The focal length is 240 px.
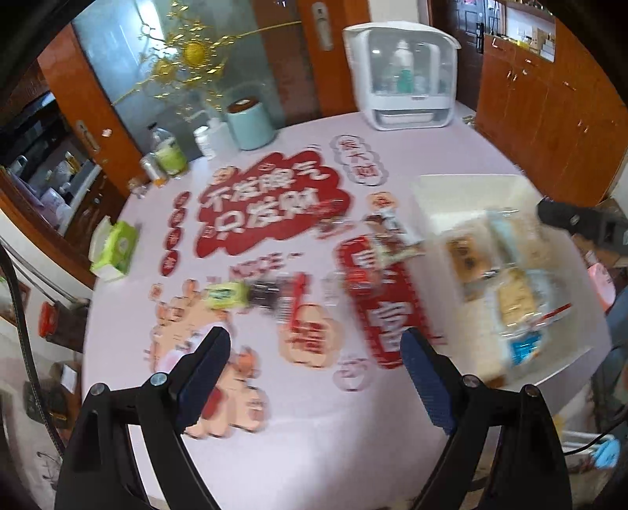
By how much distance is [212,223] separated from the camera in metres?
0.473

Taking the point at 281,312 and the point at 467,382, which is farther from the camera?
the point at 281,312

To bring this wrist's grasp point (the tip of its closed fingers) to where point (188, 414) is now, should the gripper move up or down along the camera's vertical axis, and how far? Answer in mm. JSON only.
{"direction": "down", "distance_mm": 19}

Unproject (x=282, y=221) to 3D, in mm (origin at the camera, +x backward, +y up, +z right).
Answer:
(-436, 81, -55)

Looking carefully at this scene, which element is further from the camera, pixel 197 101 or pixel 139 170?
pixel 139 170

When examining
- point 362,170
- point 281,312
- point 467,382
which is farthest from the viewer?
point 362,170

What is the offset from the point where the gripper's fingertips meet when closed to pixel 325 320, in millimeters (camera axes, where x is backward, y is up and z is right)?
(-197, -40, 18)

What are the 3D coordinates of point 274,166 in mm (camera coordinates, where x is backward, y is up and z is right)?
(-536, 235, -89)

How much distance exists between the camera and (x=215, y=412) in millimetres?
279

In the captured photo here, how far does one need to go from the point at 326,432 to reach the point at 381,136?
63.2cm

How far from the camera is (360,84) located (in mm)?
464

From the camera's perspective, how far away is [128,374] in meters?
0.325

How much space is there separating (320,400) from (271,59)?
797 millimetres

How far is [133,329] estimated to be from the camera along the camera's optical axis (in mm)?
373

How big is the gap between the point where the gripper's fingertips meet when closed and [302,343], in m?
0.199

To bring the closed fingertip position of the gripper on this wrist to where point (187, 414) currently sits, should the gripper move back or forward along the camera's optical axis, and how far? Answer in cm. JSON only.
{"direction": "back", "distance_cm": 6.5}

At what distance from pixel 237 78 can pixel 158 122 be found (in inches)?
11.08

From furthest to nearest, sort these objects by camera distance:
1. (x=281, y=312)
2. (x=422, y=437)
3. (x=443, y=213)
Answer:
(x=443, y=213)
(x=281, y=312)
(x=422, y=437)

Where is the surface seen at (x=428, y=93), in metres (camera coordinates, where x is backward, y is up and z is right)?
(-0.440, 0.434, 0.292)

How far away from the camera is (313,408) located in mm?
267

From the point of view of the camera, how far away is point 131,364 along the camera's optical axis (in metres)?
0.335

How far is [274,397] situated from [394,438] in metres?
0.164

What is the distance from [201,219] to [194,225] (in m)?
0.021

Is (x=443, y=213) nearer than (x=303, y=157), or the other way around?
(x=443, y=213)

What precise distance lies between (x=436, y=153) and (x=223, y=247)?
517 mm

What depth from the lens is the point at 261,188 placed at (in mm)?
499

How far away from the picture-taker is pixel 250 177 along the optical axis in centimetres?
53.2
